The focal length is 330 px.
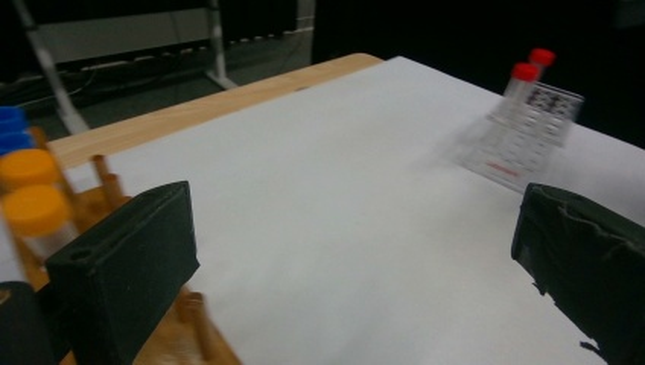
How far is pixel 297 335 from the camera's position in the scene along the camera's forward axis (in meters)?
0.230

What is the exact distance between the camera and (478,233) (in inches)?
12.65

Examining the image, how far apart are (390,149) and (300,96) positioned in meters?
0.173

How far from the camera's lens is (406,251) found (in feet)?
0.969

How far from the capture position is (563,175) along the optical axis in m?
0.411

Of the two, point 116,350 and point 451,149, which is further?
point 451,149

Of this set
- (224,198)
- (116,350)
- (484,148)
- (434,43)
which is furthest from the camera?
(434,43)

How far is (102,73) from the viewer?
1803 mm

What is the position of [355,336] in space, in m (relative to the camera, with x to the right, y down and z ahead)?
(0.023, 0.108, 0.232)

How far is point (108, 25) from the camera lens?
4.592 ft

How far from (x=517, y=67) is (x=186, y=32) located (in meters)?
1.693

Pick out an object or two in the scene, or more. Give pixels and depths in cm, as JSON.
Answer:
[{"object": "orange caps", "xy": [32, 206], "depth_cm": 13.4}]

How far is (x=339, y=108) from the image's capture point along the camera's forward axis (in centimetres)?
48.9

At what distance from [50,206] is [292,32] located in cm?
278.6

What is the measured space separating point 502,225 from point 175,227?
335 mm

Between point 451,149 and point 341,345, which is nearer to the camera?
point 341,345

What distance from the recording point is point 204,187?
13.10 inches

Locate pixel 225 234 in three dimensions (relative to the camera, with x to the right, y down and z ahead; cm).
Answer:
(-8.5, 4.6, 29.1)
